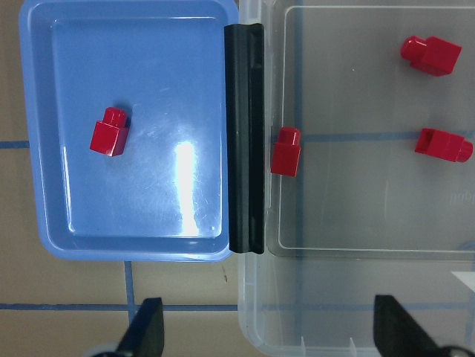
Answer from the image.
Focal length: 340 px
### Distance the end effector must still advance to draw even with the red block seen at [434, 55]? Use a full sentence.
The gripper's remaining advance to be level with the red block seen at [434, 55] is 24.6 centimetres.

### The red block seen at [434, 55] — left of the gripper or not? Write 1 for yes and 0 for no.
0

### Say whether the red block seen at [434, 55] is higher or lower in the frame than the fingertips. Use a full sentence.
The red block seen at [434, 55] is higher in the frame.

